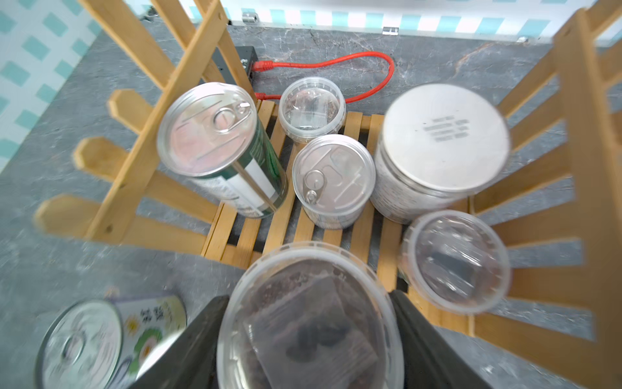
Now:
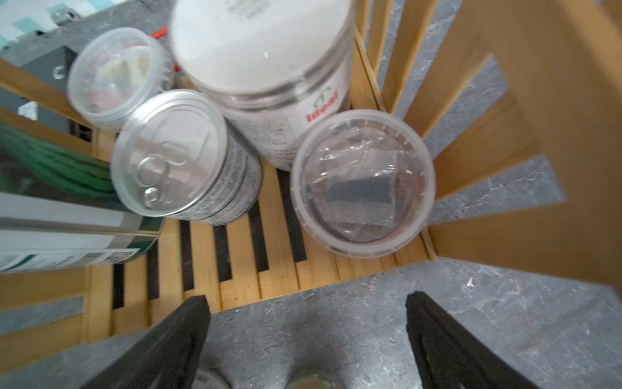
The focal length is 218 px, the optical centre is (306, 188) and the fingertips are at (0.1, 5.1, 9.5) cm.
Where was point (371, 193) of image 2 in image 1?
[458, 270]
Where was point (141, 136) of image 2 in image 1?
[315, 154]
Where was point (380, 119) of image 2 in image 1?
[482, 227]
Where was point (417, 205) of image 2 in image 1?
[485, 294]
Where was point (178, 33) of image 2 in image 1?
[388, 125]
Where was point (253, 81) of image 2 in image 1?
[426, 179]
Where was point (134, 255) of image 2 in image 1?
[258, 216]
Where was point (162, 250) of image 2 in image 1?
[274, 223]
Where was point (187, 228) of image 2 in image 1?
[296, 216]
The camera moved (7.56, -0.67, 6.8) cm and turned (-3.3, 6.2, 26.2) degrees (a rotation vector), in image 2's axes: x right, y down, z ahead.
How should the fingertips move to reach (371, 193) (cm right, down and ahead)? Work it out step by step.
Same point in image 1: (458, 270)
Lens distortion: small
With the camera's turn undone = (458, 270) rotated by (3.3, -6.2, -26.2) degrees = (440, 187)
Shift in x = 440 - 371 = 69 px
Pixels from centre = 440 - 306 = 134 px
Depth = (focal length * move right - pixels from centre * move ahead) / shift = (218 * 7.56 - 134 * 6.8) / 69 = (1648.08 - 911.2) / 69 = 736.88 / 69 = 10.7 cm
Right of the camera = (x - centre x) * depth / focal length = (371 - 306) * 10.7 / 218 = 3.2 cm
Down from the camera = (y - centre y) * depth / focal length = (193 - 188) * 10.7 / 218 = 0.2 cm
From the fingertips = (right, down, depth) - fingertips = (3.2, 0.2, 10.7) - (0.1, 5.1, 9.5) = (3.1, -4.9, 1.2) cm
Is that point where the fingertips would close? no
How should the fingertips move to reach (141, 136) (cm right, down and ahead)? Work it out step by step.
Same point in image 1: (315, 154)
Lens distortion: small
With the camera's turn undone = (315, 154) rotated by (3.3, -6.2, -26.2) degrees = (273, 146)
Shift in x = 273 - 141 = 132 px
Pixels from centre = 273 - 306 = -33 px
Depth = (focal length * move right - pixels from centre * move ahead) / shift = (218 * 7.56 - (-33) * 6.8) / 132 = (1648.08 - (-224.4)) / 132 = 1872.48 / 132 = 14.2 cm
Right of the camera: about -10.8 cm
Down from the camera: about -3.2 cm
From the fingertips = (right, down, depth) - fingertips = (-10.8, -3.2, 14.2) - (0.1, 5.1, 9.5) = (-10.9, -8.3, 4.7) cm
Is that point where the fingertips would close? no
